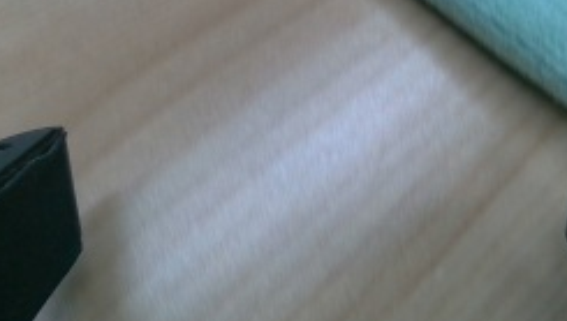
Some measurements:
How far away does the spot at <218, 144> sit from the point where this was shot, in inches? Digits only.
4.4
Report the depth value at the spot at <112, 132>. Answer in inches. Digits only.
4.4
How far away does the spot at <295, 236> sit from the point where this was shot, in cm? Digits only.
10.4
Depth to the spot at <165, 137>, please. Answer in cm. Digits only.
11.2
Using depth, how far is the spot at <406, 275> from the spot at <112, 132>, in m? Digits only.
0.070
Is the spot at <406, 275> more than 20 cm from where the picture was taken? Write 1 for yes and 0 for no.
0
